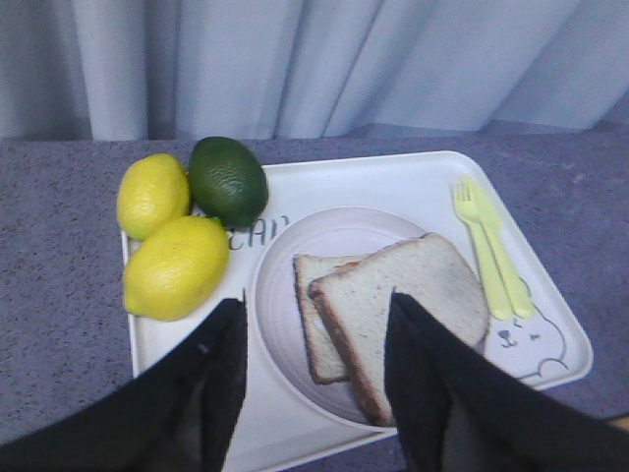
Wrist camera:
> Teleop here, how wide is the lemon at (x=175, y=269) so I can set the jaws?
It's about 0.059 m across.
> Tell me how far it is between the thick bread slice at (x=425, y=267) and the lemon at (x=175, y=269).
Somewhere around 0.190 m.
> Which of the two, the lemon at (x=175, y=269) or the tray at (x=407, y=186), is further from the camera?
The tray, by depth.
